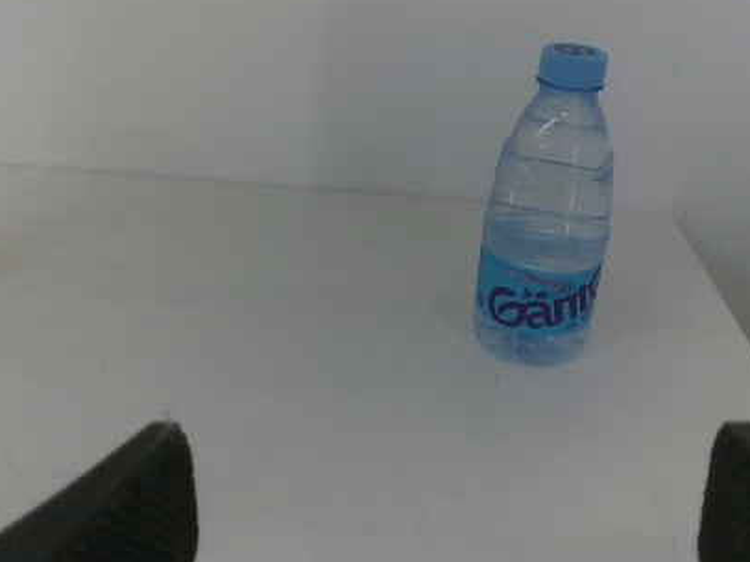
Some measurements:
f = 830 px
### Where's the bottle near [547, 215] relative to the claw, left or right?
right

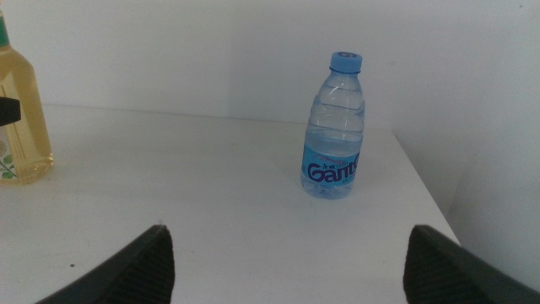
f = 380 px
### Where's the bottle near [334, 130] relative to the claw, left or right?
right

